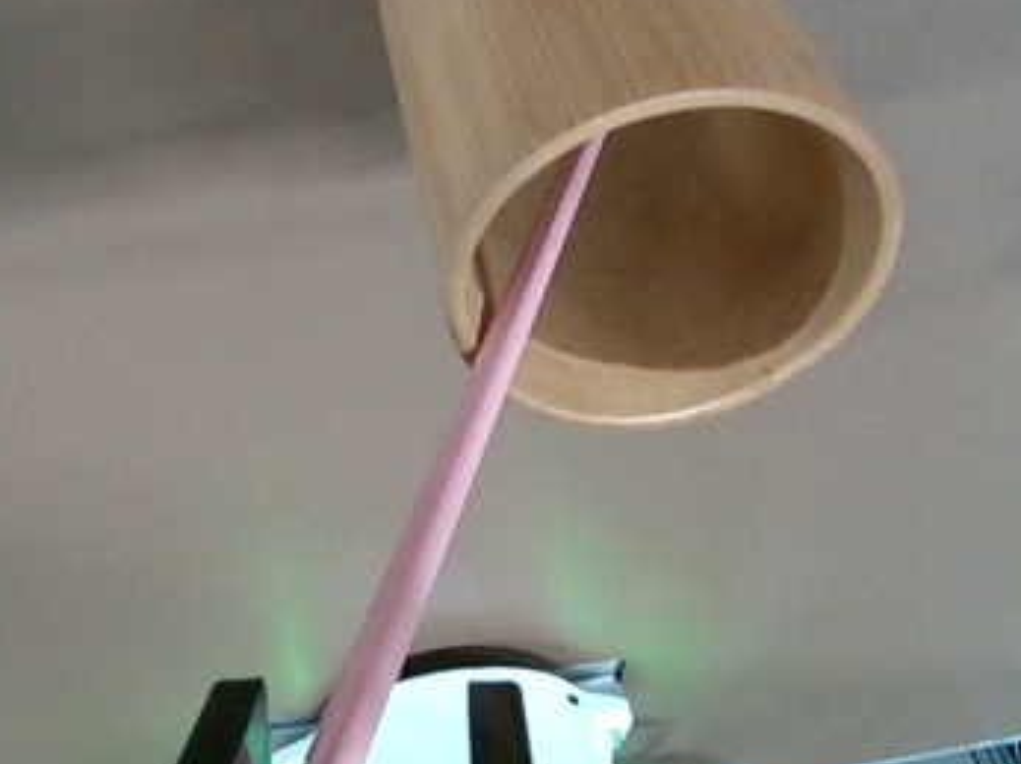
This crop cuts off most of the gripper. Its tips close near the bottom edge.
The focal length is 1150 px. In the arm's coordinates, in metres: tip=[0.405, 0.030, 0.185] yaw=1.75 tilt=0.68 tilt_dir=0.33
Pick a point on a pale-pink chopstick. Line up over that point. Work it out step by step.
Pale-pink chopstick: at (455, 494)
Spot straight below the gripper: (301, 41)
Gap right in the picture ~ 0.018 m
Gap up in the picture ~ 0.014 m, ignoring height (the point only appears below the landing spot because of the viewpoint)
Picture right, in the arm's axes = (cos(yaw), sin(yaw)) = (cos(1.75), sin(1.75)) = (-0.178, 0.984)
Picture up, in the arm's axes = (-sin(yaw), cos(yaw)) = (-0.984, -0.178)
Move = gap right * picture right + gap up * picture up = 0.018 * (-0.178, 0.984) + 0.014 * (-0.984, -0.178) = (-0.017, 0.015) m
Goal = tip + move = (0.405, 0.030) + (-0.017, 0.015) = (0.388, 0.045) m
Distance to move = sqrt((-0.017)**2 + 0.015**2) = 0.023 m
Lined up before the move (within 0.02 m)? 0.023 >= 0.02, so no
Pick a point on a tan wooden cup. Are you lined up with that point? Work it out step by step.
Tan wooden cup: at (597, 48)
Spot straight below the gripper: (301, 41)
Gap right in the picture ~ 0.047 m
Gap up in the picture ~ 0.061 m
Picture right, in the arm's axes = (cos(yaw), sin(yaw)) = (cos(1.75), sin(1.75)) = (-0.178, 0.984)
Picture up, in the arm's axes = (-sin(yaw), cos(yaw)) = (-0.984, -0.178)
Move = gap right * picture right + gap up * picture up = 0.047 * (-0.178, 0.984) + 0.061 * (-0.984, -0.178) = (-0.068, 0.035) m
Goal = tip + move = (0.405, 0.030) + (-0.068, 0.035) = (0.337, 0.065) m
Distance to move = sqrt((-0.068)**2 + 0.035**2) = 0.076 m
Lined up (within 0.02 m)? 0.076 >= 0.02, so no
